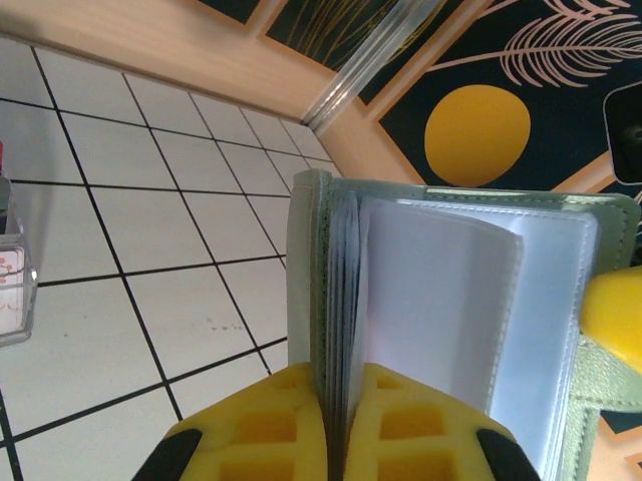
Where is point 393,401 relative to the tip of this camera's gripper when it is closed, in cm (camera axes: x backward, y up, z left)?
(2.1, 0.5, -1.2)

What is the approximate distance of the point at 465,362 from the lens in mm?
121

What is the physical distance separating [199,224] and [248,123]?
0.935 ft

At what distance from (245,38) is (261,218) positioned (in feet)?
1.003

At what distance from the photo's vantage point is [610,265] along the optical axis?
110 mm

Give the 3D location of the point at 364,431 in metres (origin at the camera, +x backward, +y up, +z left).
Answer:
(-0.064, -0.031, -0.007)

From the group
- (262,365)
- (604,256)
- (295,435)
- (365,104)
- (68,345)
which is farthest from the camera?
(365,104)

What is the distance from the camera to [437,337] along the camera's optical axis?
12.0 centimetres

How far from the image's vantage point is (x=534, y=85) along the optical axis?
638 mm

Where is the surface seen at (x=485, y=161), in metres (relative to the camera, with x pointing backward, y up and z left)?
(-0.688, 0.141, -0.289)

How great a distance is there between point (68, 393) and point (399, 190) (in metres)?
0.265

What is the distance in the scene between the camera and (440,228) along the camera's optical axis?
4.52 inches

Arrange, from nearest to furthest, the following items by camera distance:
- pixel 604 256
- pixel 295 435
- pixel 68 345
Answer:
pixel 295 435 < pixel 604 256 < pixel 68 345

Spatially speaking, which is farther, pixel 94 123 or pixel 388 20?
pixel 388 20

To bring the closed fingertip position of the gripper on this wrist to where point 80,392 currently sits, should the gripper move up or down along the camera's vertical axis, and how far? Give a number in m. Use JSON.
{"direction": "down", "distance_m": 0.067}

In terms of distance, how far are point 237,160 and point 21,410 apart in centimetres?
40.0

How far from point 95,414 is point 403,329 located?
0.798 ft

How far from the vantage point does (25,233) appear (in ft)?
0.997

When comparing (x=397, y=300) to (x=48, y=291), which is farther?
(x=48, y=291)

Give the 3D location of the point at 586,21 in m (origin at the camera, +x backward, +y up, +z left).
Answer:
(-0.592, 0.334, -0.403)

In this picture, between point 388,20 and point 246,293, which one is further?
point 388,20

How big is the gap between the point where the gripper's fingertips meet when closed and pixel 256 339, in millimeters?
314

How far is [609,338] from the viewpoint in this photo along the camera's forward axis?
0.098 m

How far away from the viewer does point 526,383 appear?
0.388ft

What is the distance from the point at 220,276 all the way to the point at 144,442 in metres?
0.177

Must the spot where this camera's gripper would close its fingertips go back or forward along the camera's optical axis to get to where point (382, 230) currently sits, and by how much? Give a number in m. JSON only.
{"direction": "forward", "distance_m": 0.019}

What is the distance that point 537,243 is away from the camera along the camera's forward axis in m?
0.113
